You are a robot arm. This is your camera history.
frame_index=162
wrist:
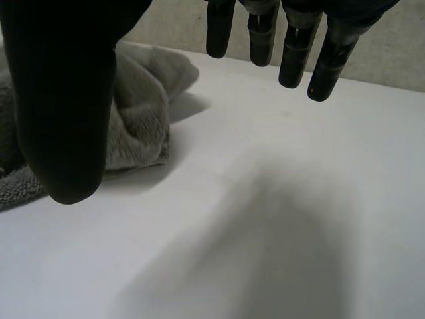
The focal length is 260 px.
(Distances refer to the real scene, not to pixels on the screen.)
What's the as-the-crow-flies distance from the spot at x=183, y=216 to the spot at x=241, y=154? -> Roughly 111 millimeters
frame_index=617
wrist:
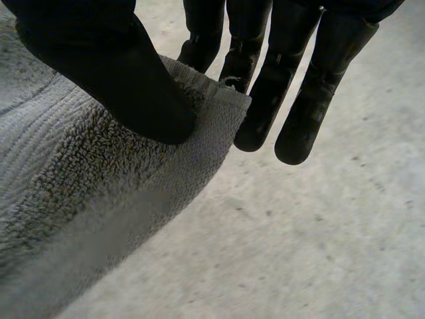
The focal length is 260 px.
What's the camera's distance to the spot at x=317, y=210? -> Roughly 560 millimeters
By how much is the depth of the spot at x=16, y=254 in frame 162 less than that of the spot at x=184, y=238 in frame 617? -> 320 millimeters
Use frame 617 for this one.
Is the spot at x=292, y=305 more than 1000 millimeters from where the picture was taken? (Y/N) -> N
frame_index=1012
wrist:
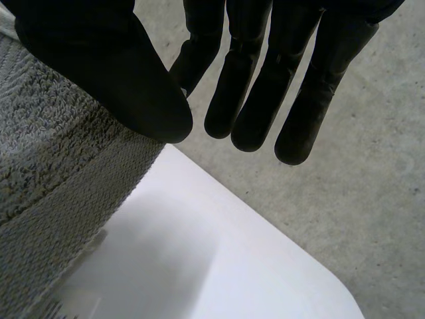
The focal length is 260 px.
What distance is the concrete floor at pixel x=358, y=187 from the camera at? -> Roughly 465 millimeters
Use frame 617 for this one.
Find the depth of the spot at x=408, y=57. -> Roughly 781 millimeters
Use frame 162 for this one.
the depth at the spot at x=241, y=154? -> Roughly 302 millimeters
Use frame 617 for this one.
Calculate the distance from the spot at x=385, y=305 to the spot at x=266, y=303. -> Roughly 231 millimeters
